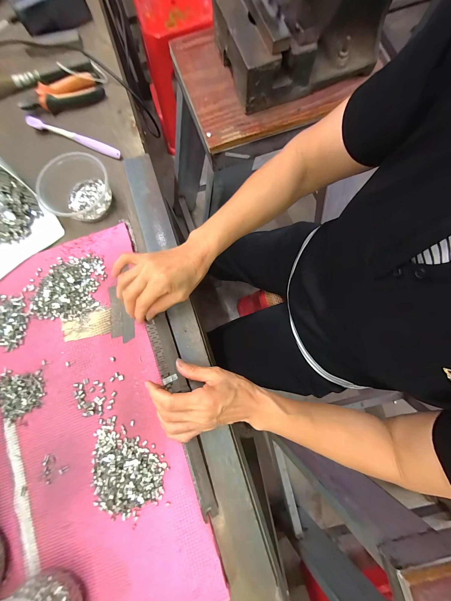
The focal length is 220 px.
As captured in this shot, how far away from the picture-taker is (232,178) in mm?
545

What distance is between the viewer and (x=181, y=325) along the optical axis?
347 millimetres

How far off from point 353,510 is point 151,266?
0.59m

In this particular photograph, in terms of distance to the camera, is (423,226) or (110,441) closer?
(423,226)

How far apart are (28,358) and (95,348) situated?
0.10 metres

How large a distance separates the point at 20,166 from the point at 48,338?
0.37 metres

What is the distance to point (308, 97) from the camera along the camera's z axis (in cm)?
45.7

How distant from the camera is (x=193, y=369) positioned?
0.31m

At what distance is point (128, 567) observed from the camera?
28.2cm

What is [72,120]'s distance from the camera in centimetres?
41.8

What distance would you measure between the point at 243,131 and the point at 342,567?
1166 mm

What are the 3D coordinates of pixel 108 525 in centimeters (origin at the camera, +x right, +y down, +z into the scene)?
(-15.1, 29.1, 28.9)

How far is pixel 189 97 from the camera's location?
0.47 metres

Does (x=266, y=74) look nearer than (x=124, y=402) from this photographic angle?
No

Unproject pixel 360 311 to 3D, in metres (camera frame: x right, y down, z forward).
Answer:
(0.162, 0.014, 0.269)

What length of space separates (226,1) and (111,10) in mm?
930

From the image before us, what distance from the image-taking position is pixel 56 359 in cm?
33.1

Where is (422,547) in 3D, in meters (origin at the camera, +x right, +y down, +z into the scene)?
(0.307, 0.385, 0.347)

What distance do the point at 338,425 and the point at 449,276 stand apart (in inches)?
8.83

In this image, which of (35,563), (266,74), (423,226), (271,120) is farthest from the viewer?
(271,120)

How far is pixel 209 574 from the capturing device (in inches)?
10.87

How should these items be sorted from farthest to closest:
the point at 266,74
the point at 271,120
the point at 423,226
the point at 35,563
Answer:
the point at 271,120 > the point at 266,74 > the point at 35,563 > the point at 423,226

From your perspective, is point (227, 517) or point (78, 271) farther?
point (78, 271)
